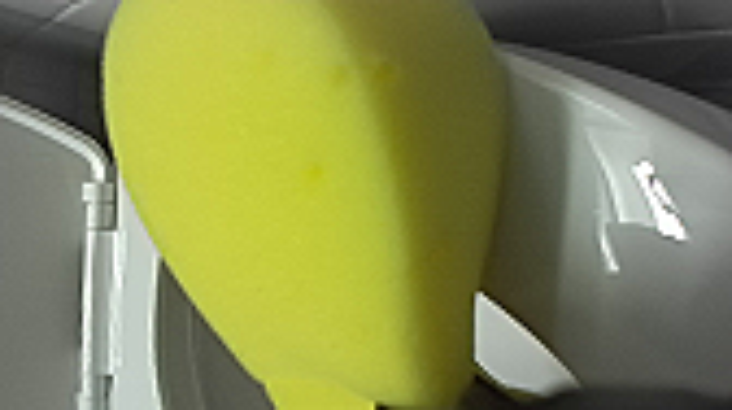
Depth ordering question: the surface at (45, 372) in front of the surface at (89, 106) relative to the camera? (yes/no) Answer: yes
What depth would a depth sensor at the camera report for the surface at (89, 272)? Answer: 330mm
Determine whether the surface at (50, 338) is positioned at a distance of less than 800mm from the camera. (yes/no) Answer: yes
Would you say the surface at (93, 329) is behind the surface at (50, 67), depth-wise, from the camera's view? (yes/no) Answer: no
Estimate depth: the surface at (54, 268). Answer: 330mm
